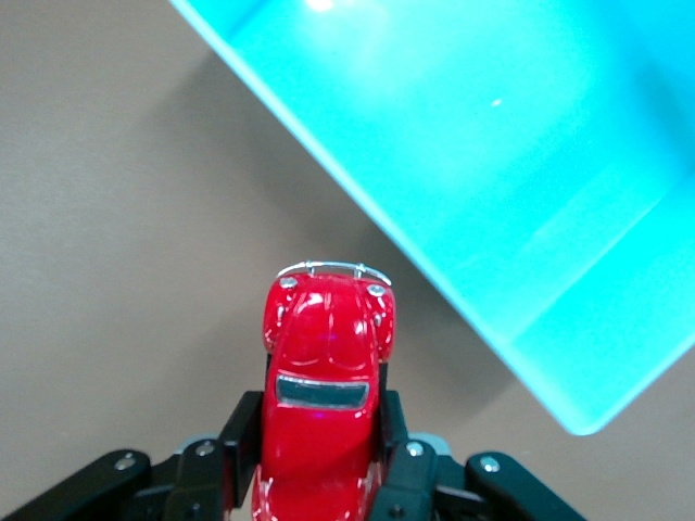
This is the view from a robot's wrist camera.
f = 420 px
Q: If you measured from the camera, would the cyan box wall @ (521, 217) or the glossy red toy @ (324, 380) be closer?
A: The glossy red toy.
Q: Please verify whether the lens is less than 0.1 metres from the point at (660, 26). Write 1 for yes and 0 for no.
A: 0
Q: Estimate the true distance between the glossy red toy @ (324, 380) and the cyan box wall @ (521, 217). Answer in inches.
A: 10 inches.
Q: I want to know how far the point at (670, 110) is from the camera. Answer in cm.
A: 32 centimetres.
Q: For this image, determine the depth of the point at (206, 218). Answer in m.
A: 0.28 metres.
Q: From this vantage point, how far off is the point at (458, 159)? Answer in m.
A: 0.29 metres.
